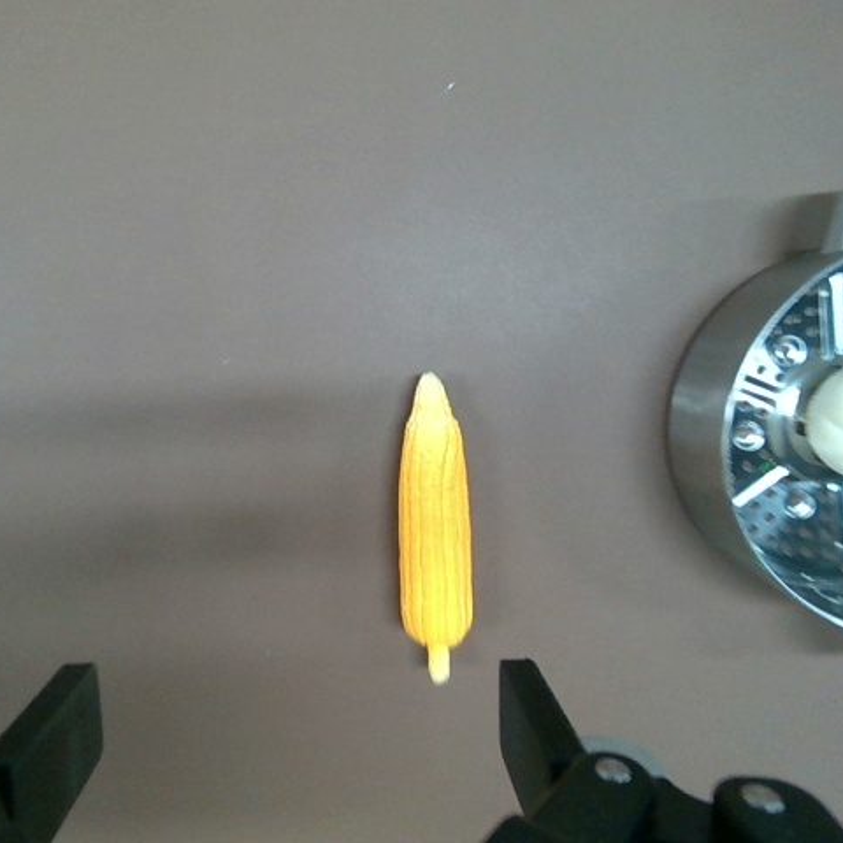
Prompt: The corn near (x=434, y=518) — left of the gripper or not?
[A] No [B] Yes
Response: [A]

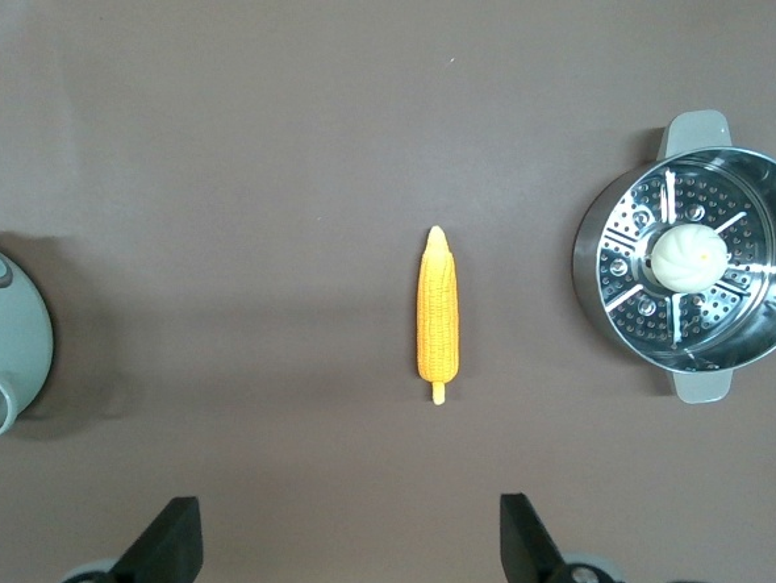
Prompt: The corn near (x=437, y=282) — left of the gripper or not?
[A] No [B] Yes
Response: [A]

